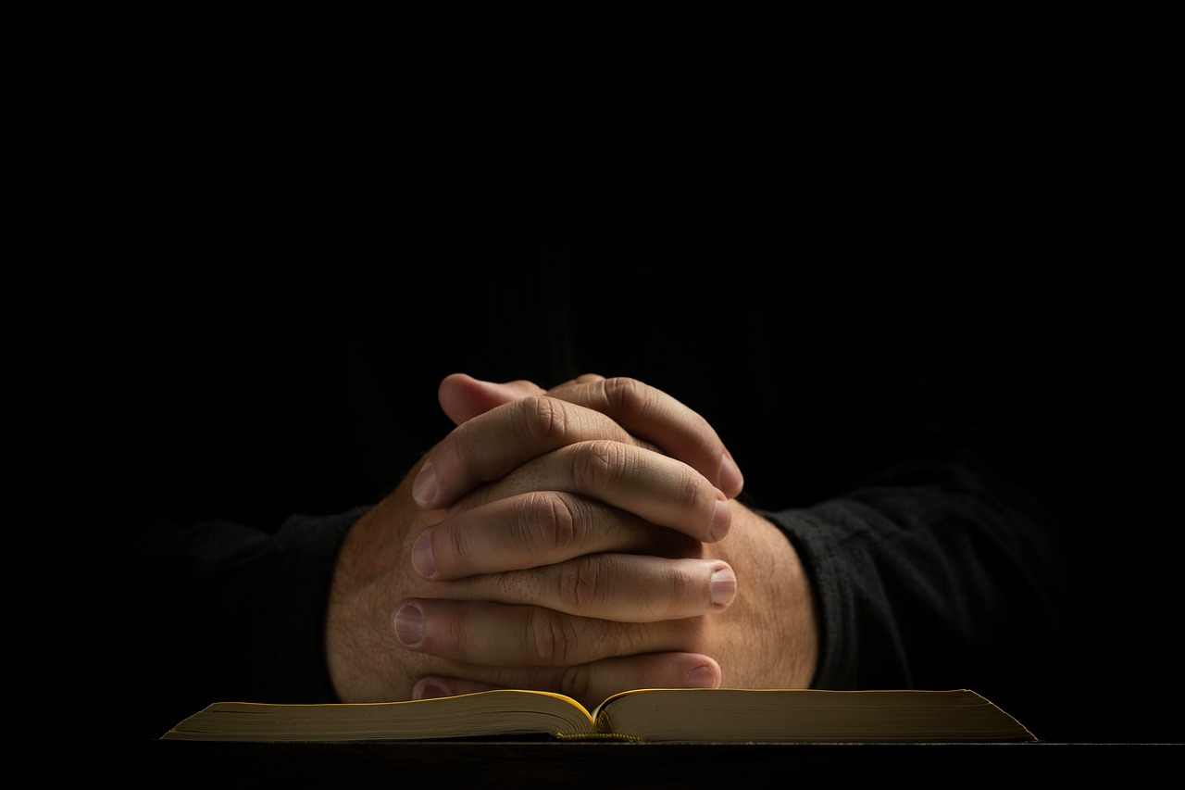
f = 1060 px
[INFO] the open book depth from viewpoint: 34.5 cm
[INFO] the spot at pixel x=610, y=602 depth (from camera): 44.8 cm
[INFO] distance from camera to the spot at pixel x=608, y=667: 45.6 cm
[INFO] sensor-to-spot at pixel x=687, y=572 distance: 45.2 cm
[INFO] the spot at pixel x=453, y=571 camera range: 45.8 cm
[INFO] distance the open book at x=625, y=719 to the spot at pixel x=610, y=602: 10.4 cm
